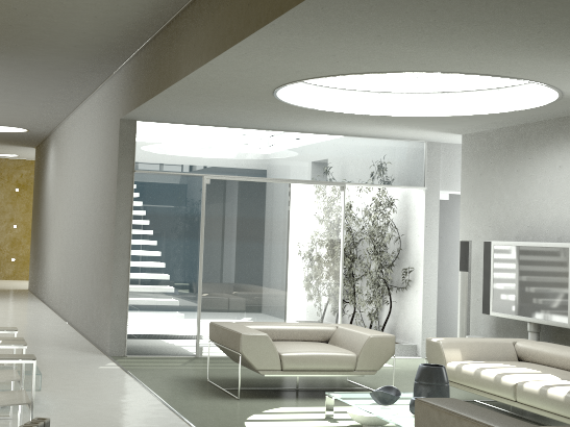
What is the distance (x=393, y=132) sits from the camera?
11.0 m

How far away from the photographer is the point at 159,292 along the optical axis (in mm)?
10576

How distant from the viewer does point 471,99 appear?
926 centimetres

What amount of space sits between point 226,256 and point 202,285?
44cm

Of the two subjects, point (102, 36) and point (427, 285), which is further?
point (427, 285)

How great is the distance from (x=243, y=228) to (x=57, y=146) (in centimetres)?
689

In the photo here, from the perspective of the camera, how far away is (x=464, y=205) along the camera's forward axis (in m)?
10.9

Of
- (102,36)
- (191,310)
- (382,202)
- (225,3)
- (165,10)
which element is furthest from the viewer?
(382,202)

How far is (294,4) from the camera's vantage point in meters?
5.18

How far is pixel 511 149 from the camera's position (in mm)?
10065

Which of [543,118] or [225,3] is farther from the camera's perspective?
[543,118]

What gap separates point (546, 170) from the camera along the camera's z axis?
949 cm

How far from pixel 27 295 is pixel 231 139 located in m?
9.94

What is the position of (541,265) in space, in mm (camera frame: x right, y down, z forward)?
(2439, 488, 9137)

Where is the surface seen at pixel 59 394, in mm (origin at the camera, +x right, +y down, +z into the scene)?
(-1920, 1545, 7808)

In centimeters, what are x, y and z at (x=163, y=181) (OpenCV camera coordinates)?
(-141, -37, 1060)

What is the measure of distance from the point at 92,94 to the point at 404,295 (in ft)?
16.4

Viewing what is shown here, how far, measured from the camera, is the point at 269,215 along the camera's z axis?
11.0 meters

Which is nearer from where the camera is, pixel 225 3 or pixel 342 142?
pixel 225 3

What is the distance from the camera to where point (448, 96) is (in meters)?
9.38

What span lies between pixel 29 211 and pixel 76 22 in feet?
56.6

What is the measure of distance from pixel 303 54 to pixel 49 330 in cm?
754

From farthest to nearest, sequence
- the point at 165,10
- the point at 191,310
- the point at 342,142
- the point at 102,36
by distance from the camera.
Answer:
the point at 342,142 > the point at 191,310 > the point at 102,36 > the point at 165,10
